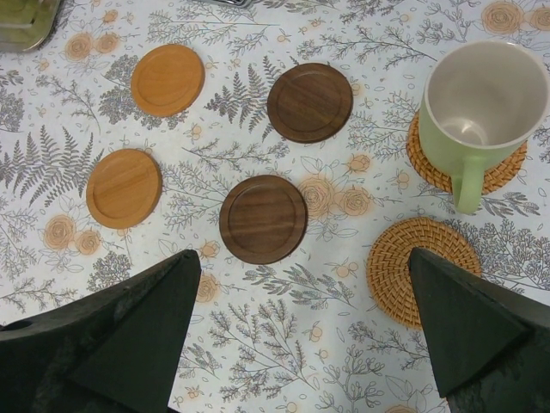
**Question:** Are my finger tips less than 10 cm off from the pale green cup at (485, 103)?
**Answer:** No.

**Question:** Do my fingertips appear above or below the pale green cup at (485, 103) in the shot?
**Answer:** Below.

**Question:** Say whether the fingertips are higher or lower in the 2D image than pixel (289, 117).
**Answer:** Lower.

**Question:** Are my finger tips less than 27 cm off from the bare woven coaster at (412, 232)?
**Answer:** Yes.

